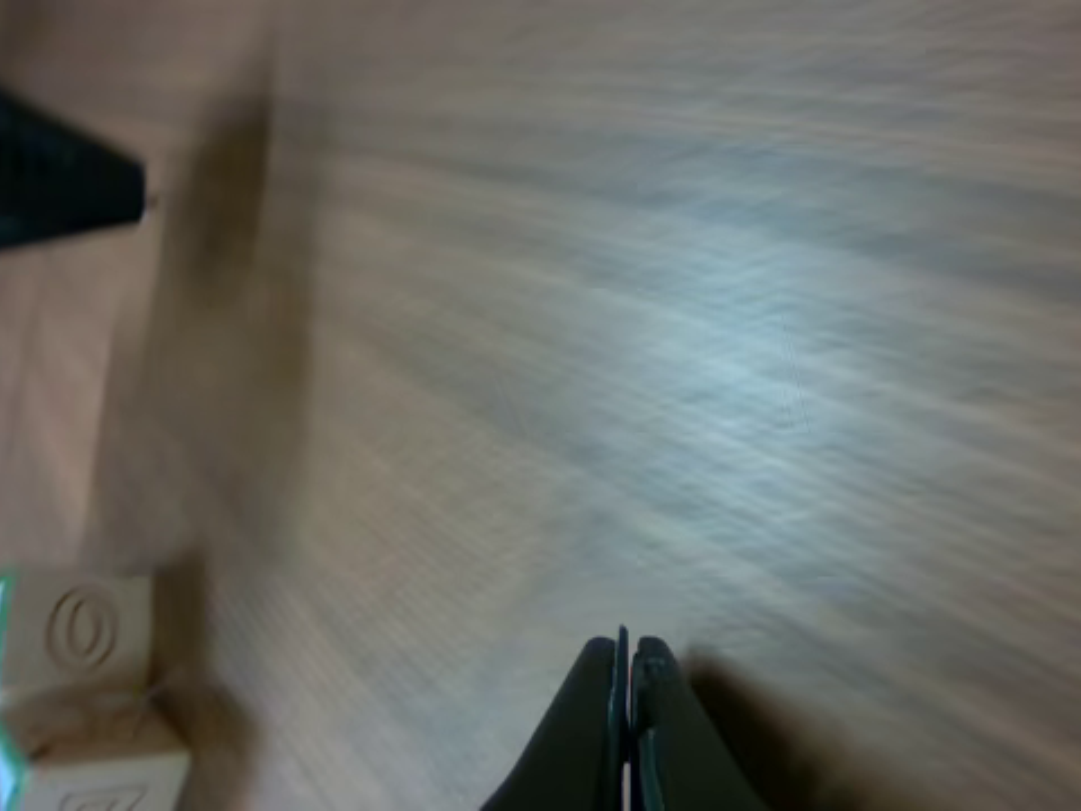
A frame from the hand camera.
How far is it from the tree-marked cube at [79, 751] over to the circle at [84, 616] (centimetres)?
3.5 cm

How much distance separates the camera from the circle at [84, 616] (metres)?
0.168 m

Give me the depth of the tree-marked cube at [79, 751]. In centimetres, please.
14.5 cm

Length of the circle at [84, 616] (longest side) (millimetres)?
20 mm

